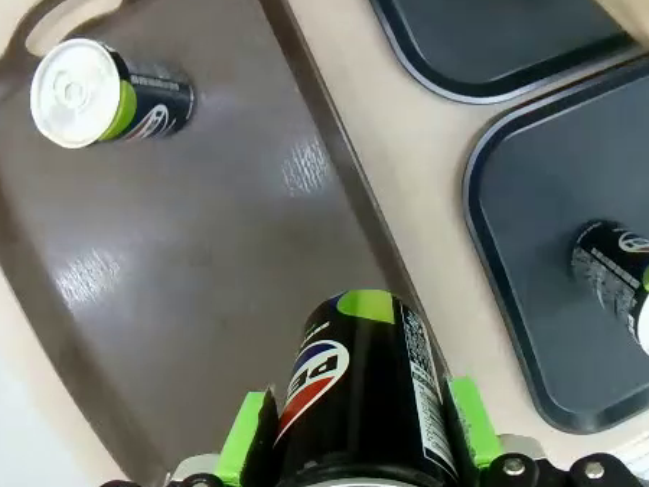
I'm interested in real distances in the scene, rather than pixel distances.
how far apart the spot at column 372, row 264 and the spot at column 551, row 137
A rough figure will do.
Straight line: 150 mm.

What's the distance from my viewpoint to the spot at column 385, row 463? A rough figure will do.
Its depth is about 118 mm.

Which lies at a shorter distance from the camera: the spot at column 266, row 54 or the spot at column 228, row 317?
Looks like the spot at column 266, row 54.

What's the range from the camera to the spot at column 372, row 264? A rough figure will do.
Roughly 355 mm from the viewpoint.

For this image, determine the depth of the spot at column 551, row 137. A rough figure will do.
Estimated at 323 mm.

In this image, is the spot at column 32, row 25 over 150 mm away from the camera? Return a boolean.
true

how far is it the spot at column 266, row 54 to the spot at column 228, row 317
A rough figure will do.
About 187 mm.

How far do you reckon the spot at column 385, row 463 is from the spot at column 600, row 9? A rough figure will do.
It's about 327 mm.

